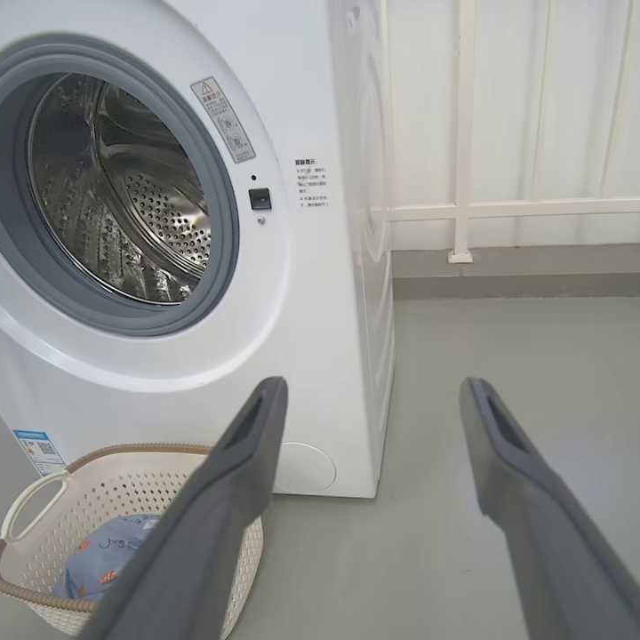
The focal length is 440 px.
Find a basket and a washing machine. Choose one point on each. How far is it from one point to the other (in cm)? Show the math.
Basket: pixel (124, 481), depth ≈ 63.0 cm
Washing machine: pixel (2, 234), depth ≈ 52.7 cm
Offset across the image ≈ 35.3 cm
Depth offset = 63.0 − 52.7 = 10.3 cm
Total distance = √(offset across the image² + depth offset²) = √(35.3² + 10.3²) = 36.8 cm
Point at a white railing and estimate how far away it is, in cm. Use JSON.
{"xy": [540, 207], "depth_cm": 118.6}
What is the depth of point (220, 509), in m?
0.069
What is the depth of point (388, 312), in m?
0.786
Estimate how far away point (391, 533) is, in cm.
60.3
